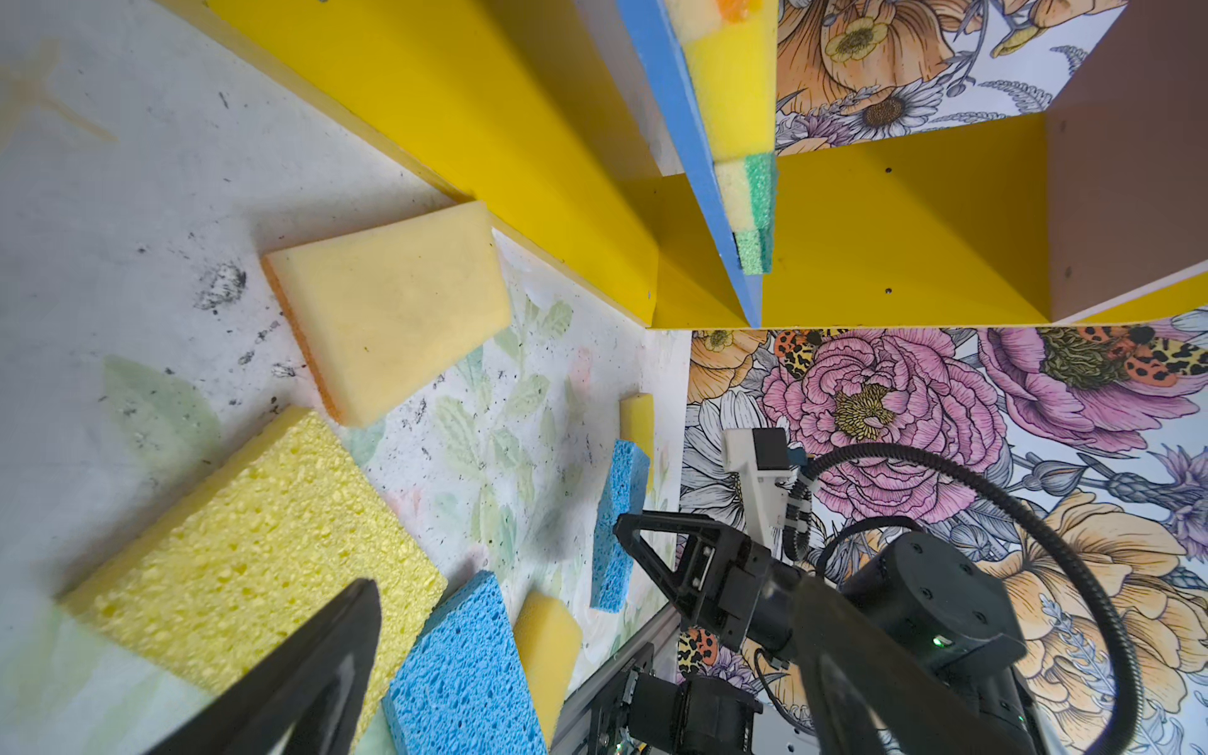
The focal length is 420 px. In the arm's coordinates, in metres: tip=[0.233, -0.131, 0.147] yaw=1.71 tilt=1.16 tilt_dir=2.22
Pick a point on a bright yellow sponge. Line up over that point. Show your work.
Bright yellow sponge: at (283, 528)
Going straight down, the gripper lands at: (267, 520)
Gap right in the picture ≈ 0.005 m
Gap up in the picture ≈ -0.005 m
Picture right, in the arm's axes = (cos(yaw), sin(yaw)) = (cos(1.71), sin(1.71)) = (-0.139, 0.990)
Picture up, in the arm's axes = (-sin(yaw), cos(yaw)) = (-0.990, -0.139)
Move = gap right × picture right + gap up × picture up = 0.005 × (-0.139, 0.990) + (-0.005) × (-0.990, -0.139) = (0.004, 0.006) m
Target = tip + move = (0.233, -0.131) + (0.004, 0.006) = (0.237, -0.125) m
Length of the move = √(0.004² + 0.006²) = 0.007 m
Already lined up (within 0.02 m)? 0.007 < 0.02, so yes
